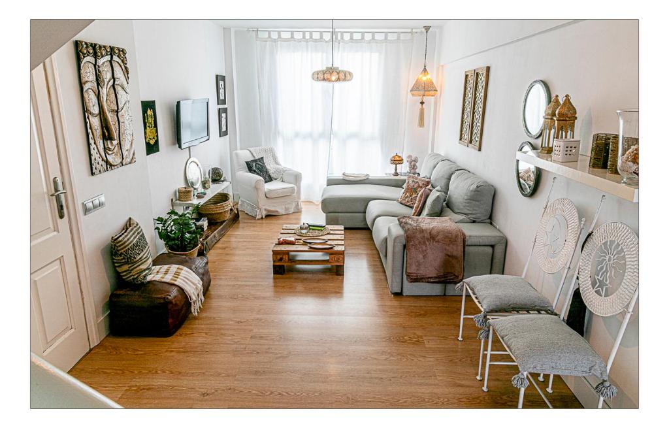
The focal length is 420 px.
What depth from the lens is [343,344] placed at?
2.73 metres

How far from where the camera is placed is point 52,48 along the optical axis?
97 centimetres

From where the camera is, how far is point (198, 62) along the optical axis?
5.05 meters

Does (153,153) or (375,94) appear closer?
(153,153)

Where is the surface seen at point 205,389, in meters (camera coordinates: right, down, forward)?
(-0.71, 0.96, 2.28)

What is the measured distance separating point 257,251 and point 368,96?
3071 mm

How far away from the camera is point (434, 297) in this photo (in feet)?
11.2

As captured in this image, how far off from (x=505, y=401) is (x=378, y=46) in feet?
16.6

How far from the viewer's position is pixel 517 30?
314 cm

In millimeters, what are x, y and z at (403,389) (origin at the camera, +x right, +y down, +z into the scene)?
(380, 969, 2289)

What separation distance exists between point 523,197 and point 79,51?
3088mm

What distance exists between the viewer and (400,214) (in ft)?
14.5

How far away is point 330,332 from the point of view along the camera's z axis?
9.42 ft

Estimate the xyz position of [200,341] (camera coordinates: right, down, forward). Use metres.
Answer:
(-0.89, 0.84, 2.75)

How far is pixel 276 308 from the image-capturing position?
3.20 m

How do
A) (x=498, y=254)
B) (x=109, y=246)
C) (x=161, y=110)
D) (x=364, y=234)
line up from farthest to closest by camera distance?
(x=364, y=234), (x=161, y=110), (x=498, y=254), (x=109, y=246)

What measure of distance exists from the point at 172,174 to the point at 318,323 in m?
2.40

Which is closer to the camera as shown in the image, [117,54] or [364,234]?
[117,54]

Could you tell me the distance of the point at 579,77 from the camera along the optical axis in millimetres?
2330

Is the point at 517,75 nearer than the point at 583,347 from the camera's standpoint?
No

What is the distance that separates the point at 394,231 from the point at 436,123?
3.22 m

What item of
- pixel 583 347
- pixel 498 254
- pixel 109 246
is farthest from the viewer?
pixel 498 254

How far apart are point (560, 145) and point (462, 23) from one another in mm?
3116
